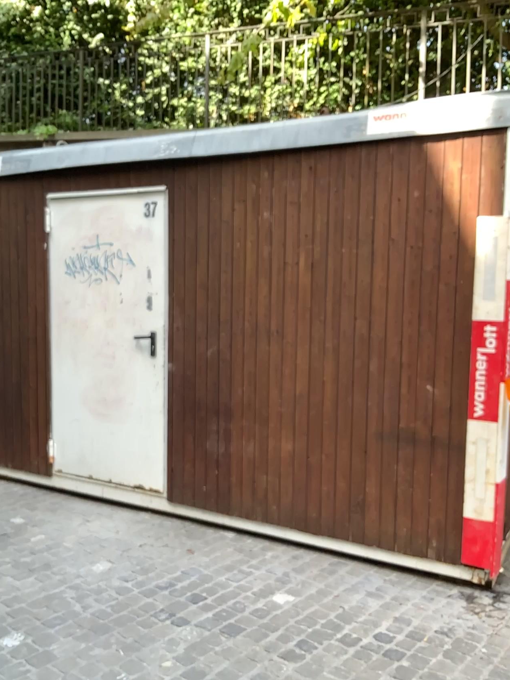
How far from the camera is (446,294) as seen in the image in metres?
3.32

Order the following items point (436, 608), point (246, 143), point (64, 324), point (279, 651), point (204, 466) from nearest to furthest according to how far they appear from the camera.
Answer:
1. point (279, 651)
2. point (436, 608)
3. point (246, 143)
4. point (204, 466)
5. point (64, 324)

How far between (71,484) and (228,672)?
8.21ft

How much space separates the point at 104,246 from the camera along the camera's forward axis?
4.44 m

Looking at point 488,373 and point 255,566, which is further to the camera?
point 255,566

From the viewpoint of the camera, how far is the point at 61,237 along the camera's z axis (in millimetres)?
4658

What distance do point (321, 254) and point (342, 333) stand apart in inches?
18.0

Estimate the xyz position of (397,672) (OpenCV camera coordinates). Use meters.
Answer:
(0.57, 1.33, 2.56)

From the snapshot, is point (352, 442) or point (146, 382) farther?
point (146, 382)

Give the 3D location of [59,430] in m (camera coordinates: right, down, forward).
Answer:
(-1.45, 0.67, 4.76)

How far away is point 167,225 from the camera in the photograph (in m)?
4.14

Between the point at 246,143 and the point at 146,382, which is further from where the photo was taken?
the point at 146,382

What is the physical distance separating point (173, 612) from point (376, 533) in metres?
1.22

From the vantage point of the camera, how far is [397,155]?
3416 millimetres

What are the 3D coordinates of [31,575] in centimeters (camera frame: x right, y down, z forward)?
(-116, 123, 335)

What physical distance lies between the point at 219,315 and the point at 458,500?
68.3 inches

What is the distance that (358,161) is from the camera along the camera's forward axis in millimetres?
3515

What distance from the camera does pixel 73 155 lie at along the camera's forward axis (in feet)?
14.4

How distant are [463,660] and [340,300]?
185 centimetres

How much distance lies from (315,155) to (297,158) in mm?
111

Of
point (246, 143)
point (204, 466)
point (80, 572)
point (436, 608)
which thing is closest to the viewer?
point (436, 608)

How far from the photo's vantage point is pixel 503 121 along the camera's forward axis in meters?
3.12

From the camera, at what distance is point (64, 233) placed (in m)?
4.64
